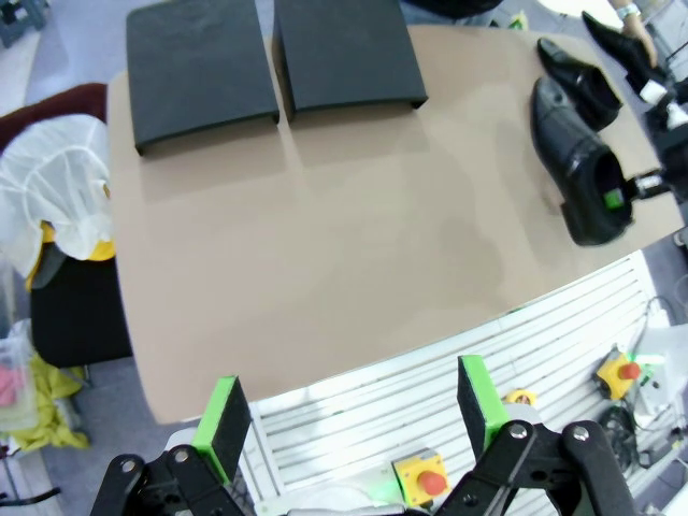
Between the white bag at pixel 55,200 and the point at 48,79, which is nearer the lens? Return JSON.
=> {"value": "white bag at pixel 55,200"}
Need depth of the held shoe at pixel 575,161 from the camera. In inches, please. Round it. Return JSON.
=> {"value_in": 18}
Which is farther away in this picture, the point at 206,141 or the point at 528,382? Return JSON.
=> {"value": "point at 528,382"}
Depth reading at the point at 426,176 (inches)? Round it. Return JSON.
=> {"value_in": 24}
